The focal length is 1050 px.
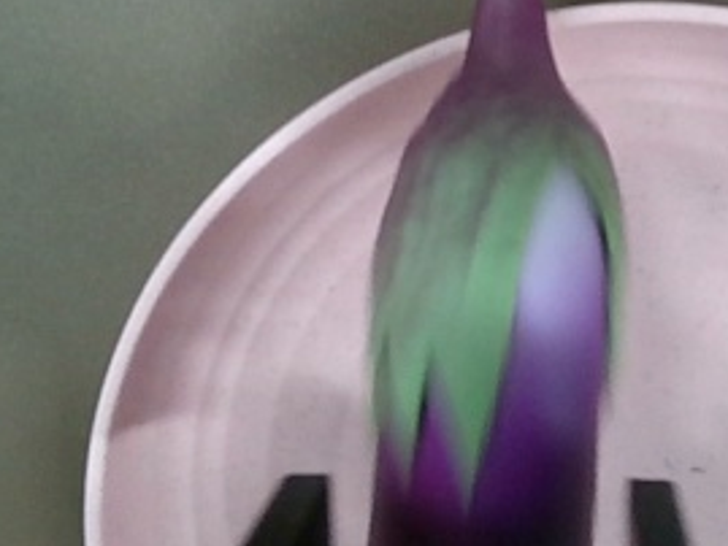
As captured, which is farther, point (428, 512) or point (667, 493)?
point (667, 493)

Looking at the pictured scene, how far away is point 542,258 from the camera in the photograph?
12.1 cm

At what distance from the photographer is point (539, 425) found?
126mm

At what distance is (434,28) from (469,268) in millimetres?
88

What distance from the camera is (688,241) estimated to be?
19.6cm

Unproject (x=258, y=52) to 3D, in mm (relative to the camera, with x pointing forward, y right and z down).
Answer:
(202, -19, -42)

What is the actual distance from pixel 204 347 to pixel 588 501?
9.0 cm

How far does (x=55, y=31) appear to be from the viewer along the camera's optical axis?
20.5cm

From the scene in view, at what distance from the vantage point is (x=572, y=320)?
12.3 centimetres

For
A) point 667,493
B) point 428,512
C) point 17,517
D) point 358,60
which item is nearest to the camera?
point 428,512

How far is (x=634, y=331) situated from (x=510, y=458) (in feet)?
0.28

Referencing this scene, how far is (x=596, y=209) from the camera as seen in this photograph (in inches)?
4.95

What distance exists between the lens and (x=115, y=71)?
0.21 m

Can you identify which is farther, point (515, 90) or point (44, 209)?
point (44, 209)

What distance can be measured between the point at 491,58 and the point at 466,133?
0.02m

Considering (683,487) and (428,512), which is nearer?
(428,512)

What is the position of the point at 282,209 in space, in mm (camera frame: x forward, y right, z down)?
(193, -14, -12)

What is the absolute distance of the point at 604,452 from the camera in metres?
0.21

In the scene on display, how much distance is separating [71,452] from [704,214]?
13.7 cm

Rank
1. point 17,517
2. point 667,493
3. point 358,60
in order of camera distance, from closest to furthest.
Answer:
point 667,493
point 358,60
point 17,517

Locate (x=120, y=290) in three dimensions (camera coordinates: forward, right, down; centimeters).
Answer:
(21.9, -4.7, 0.3)

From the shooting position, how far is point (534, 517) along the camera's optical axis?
0.424 ft

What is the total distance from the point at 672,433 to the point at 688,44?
80mm
